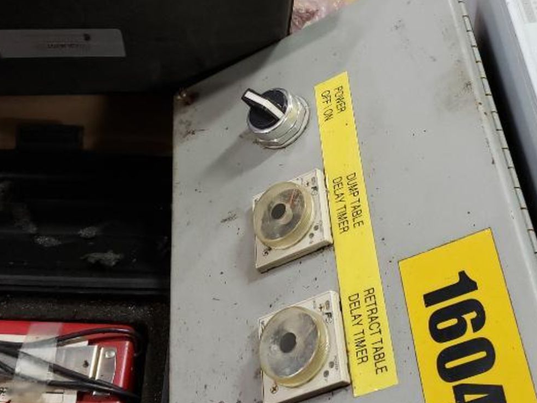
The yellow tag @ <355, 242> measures 2.7 centimeters across.
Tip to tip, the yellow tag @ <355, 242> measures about 21.8 centimeters.
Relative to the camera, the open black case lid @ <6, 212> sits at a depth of 90.3 centimeters.
